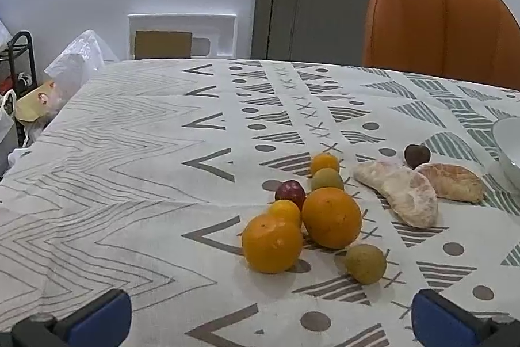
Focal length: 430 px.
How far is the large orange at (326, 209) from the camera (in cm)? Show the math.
Actual size ≈ 4.3 cm
Edge pixels: (314, 190), (348, 244)
Size in pixels = √((348 − 314)² + (244 − 190)²) = 64 px
Depth = focal length × actual size ÷ size in pixels = 430 × 4.3 ÷ 64 = 28.9 cm
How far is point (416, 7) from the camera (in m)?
0.842
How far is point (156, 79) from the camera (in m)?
0.533
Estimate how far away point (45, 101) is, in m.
1.578
